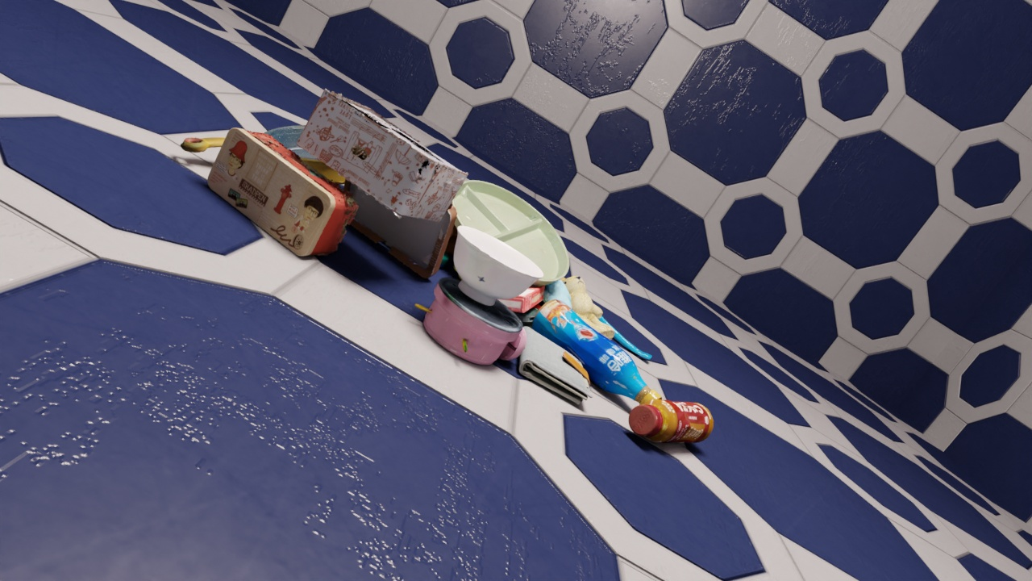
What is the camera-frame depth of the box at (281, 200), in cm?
89.5
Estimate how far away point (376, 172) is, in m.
0.905
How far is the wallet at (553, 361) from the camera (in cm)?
98.7
